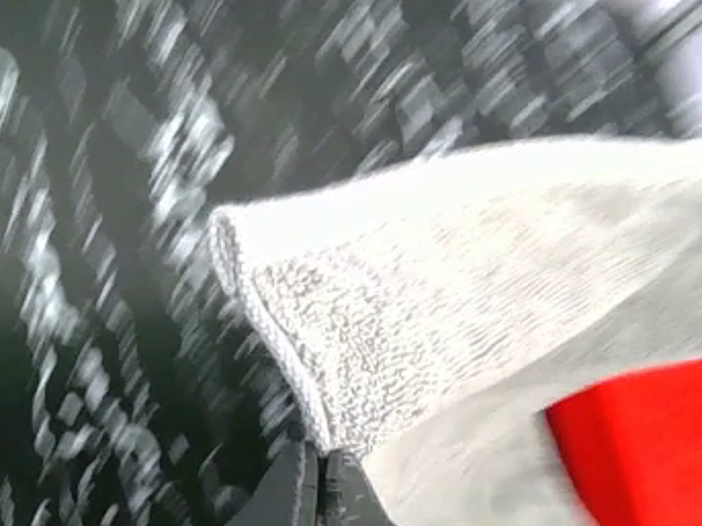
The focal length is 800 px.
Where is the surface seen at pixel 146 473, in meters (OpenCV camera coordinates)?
(-0.124, 0.127, 0.469)

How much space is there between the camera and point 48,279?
0.493 metres

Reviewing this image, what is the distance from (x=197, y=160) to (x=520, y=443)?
31.8 cm

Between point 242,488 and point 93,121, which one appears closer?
point 242,488

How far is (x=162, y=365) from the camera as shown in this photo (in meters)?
0.503

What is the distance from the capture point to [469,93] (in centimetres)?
74.4

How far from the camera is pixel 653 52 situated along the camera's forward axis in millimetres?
915

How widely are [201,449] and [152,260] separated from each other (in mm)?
130

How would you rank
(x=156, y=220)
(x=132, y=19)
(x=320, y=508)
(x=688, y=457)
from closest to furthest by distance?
(x=320, y=508) → (x=156, y=220) → (x=132, y=19) → (x=688, y=457)

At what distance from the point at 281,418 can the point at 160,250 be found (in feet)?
0.454

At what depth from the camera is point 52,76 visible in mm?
555

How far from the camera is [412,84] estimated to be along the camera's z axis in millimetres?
714

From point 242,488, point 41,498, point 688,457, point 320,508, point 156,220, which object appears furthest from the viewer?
point 688,457

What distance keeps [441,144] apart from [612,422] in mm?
276

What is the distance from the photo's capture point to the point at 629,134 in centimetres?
83.3

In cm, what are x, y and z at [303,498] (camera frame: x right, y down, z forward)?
(-0.6, 3.2, 10.7)

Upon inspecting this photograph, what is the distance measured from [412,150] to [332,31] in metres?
0.121

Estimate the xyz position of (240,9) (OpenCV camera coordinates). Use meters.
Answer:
(-0.088, -0.200, 0.659)

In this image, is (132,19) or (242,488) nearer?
(242,488)

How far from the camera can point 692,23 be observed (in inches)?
38.12

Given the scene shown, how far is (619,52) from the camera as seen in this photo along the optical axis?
2.896ft

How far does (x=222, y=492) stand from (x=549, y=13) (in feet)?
2.000

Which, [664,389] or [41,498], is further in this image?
[664,389]
